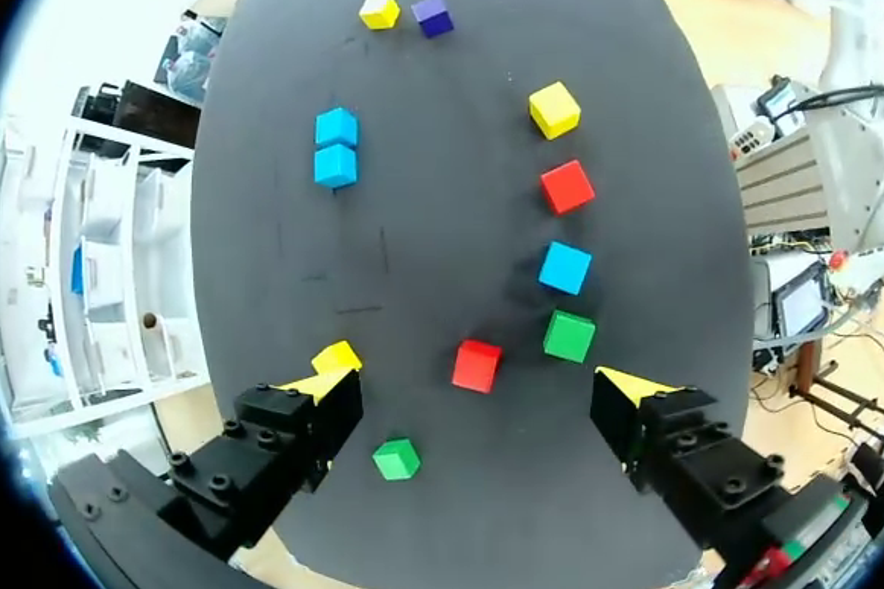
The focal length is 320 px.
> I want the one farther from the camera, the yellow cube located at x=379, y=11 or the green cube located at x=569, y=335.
The yellow cube, I'd say.
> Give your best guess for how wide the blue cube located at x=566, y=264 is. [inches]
That'd be about 1.2 inches.
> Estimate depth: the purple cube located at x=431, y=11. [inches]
Roughly 9.5 inches.
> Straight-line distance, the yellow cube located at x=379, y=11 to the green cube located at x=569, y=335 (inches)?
roughly 14.0 inches
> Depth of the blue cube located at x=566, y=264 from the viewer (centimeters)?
21.7 centimeters or so.
